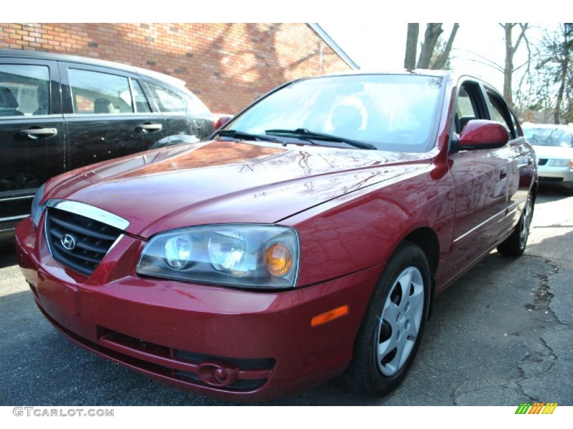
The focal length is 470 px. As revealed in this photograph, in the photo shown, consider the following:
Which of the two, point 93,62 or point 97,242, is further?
point 93,62

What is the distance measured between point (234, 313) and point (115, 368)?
1135mm

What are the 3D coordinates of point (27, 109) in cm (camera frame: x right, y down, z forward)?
(-214, -87, 389)

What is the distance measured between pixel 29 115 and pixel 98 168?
195 cm

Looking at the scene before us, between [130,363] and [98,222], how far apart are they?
55cm

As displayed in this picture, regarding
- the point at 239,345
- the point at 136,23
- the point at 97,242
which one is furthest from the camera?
the point at 136,23

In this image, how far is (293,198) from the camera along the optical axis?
1.77 meters

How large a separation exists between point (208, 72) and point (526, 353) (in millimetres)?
9497

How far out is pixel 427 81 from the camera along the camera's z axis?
295cm

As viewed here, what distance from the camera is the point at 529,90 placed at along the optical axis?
20.5 meters

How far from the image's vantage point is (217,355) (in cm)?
153

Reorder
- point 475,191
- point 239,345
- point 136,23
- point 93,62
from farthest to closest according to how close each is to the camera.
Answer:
1. point 136,23
2. point 93,62
3. point 475,191
4. point 239,345

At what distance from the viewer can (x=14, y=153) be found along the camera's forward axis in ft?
12.2

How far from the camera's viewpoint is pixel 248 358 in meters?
1.53

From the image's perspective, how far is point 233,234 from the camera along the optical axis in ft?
5.26

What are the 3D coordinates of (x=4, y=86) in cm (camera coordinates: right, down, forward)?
(-226, -103, 377)

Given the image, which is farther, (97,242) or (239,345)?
(97,242)

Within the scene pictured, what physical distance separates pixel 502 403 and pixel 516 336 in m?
0.82

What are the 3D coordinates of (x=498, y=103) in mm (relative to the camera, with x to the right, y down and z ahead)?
(1825, -962, 4051)

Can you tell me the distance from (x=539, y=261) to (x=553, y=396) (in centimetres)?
257

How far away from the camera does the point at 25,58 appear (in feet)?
12.9

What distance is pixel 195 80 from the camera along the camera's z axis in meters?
10.4

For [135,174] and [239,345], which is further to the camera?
[135,174]
